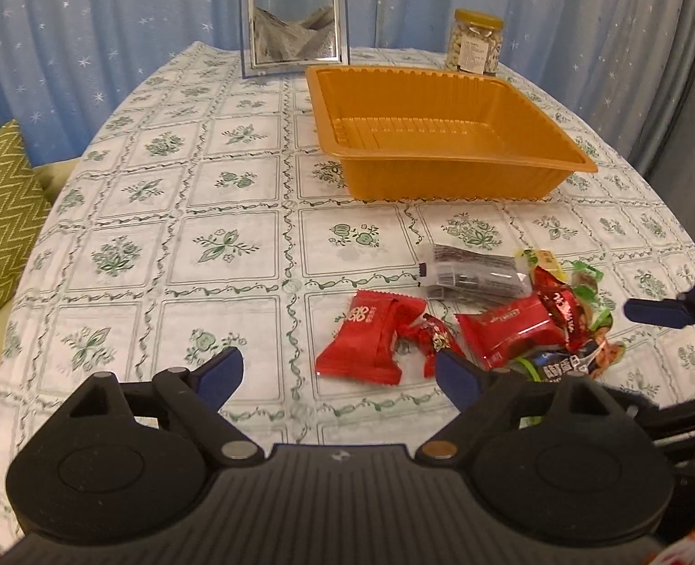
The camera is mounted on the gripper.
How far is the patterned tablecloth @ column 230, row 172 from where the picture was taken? about 0.311 meters
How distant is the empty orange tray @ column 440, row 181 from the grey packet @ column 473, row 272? about 0.096 meters
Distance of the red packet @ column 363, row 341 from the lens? about 0.184 meters
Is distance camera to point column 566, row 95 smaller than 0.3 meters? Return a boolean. false
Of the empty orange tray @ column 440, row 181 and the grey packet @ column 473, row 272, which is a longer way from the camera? the empty orange tray
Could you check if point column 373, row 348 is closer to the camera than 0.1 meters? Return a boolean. false
